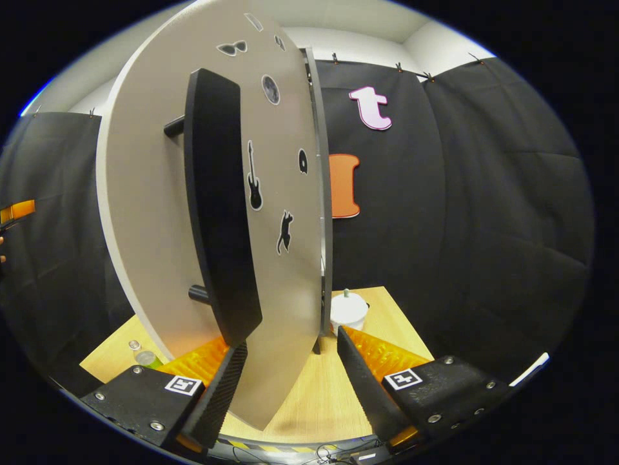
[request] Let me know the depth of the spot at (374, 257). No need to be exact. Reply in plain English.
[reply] The spot at (374, 257) is at a depth of 106 cm.
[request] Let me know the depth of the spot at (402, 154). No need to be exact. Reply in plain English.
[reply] The spot at (402, 154) is at a depth of 94 cm.
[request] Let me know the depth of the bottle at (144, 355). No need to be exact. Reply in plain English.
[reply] The bottle at (144, 355) is at a depth of 32 cm.
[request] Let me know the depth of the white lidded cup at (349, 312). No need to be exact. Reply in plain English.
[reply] The white lidded cup at (349, 312) is at a depth of 63 cm.
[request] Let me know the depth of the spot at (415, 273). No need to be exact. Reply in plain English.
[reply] The spot at (415, 273) is at a depth of 109 cm.
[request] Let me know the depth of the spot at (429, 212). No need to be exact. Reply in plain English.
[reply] The spot at (429, 212) is at a depth of 100 cm.
